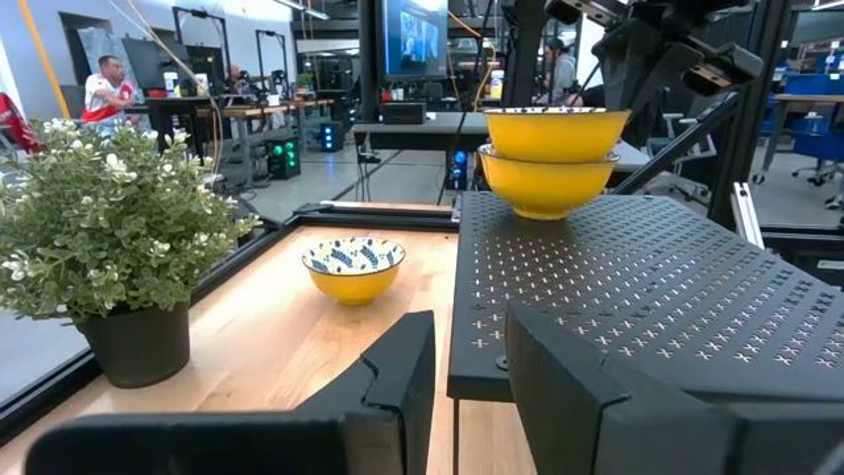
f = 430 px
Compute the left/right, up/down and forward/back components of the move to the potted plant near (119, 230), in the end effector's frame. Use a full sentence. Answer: The hand-frame displacement from the fingertips to the potted plant near (119, 230) is 22.0 cm to the left, 3.6 cm down and 17.7 cm forward.
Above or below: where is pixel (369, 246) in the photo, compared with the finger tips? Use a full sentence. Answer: Pixel (369, 246) appears above the finger tips in the photo.
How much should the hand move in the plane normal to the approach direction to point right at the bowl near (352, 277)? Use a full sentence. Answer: To line the gripper up with the bowl near (352, 277) in its own frame, it should move 9.1 cm to the left and 14.0 cm down.
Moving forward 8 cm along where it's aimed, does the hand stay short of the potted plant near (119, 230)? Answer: yes
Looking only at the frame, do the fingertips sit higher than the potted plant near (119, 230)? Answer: No.
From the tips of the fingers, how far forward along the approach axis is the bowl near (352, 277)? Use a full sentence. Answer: Projected onto the approach axis, the distance from the fingertips to the bowl near (352, 277) comes to 32.7 cm.
